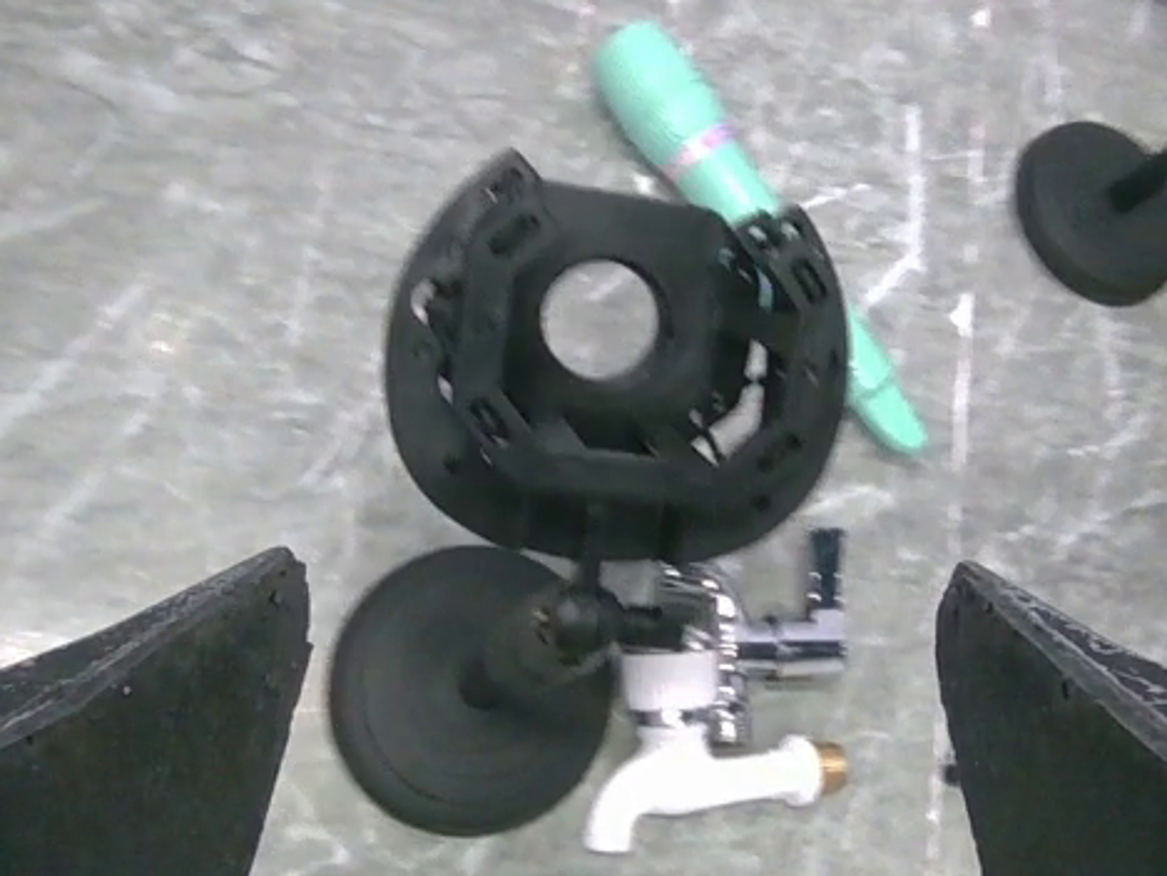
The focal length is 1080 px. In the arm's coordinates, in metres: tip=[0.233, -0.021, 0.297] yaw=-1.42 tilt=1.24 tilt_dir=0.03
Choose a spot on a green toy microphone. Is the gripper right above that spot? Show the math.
Green toy microphone: at (650, 83)
Spot straight below the gripper: (409, 727)
Error right in the image: about 0.079 m
Error up in the image: about 0.282 m
Image right, in the arm's axes = (cos(yaw), sin(yaw)) = (cos(-1.42), sin(-1.42)) = (0.150, -0.989)
Image up, in the arm's axes = (-sin(yaw), cos(yaw)) = (0.989, 0.150)
Move = error right * image right + error up * image up = 0.079 * (0.150, -0.989) + 0.282 * (0.989, 0.150) = (0.291, -0.036) m
Goal = tip + move = (0.233, -0.021) + (0.291, -0.036) = (0.524, -0.057) m
Length of the move = sqrt(0.291^2 + (-0.036)^2) = 0.293 m
Lined up (within 0.02 m)? 0.293 >= 0.02, so no
